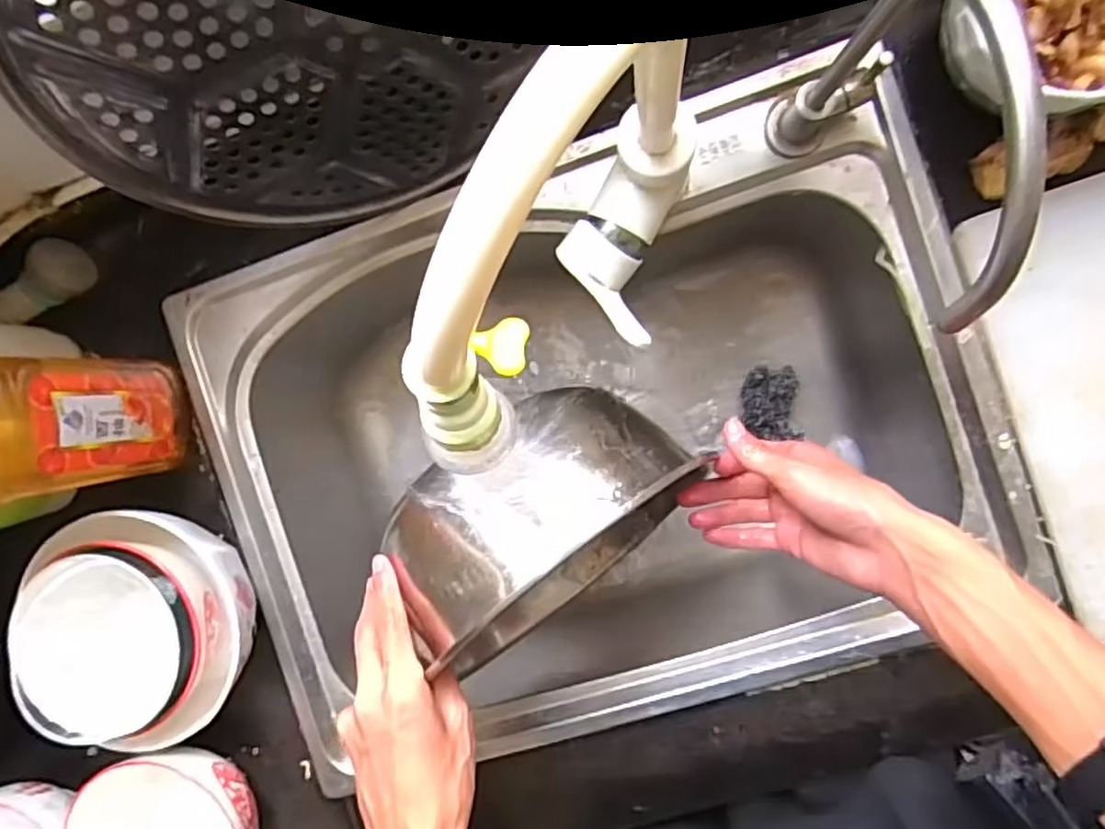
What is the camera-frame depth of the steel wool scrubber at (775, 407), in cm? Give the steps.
Edges: (769, 366), (769, 440)
Actual span across the line of sight ≈ 7.0 cm
Span in the image = 440 − 366 = 74 px
Focal length ≈ 700 px
Depth = focal length × actual span ÷ span in the image = 700 × 7.0 ÷ 74 = 66.2 cm
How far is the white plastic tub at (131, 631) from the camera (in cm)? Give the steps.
Edges: (6, 631), (255, 631)
Actual span across the line of sight ≈ 18.8 cm
Span in the image = 255 − 6 = 249 px
Depth = focal length × actual span ÷ span in the image = 700 × 18.8 ÷ 249 = 52.9 cm
